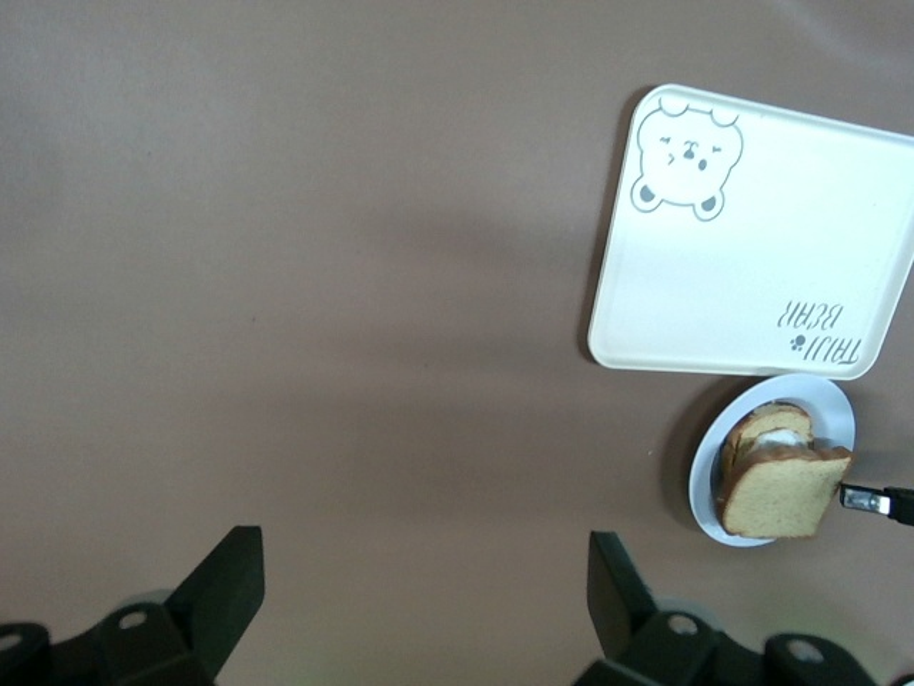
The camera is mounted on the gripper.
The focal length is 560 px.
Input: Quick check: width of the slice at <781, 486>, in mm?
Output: 117
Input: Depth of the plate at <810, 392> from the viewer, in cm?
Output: 61.0
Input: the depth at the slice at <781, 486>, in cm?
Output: 59.1
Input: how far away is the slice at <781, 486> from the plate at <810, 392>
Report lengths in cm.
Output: 11.0
